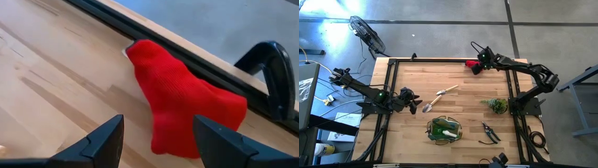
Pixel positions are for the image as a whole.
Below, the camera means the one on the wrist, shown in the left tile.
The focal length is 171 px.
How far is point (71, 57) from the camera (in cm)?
24.8
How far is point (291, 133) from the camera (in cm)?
20.0
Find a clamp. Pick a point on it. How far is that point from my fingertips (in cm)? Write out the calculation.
Where the fingertips would meet: at (161, 120), depth ≈ 10.9 cm
Clamp: at (271, 65), depth ≈ 19.4 cm
Forward = object depth − fingertip depth = 19.4 − 10.9 = 8.5 cm
Right of the fingertips ≈ 13.4 cm
Down from the fingertips ≈ -4.9 cm
Distance = √(forward² + right² + down²) = √(8.5² + 13.4² + (-4.9)²) = 16.6 cm
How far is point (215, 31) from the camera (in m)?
1.088
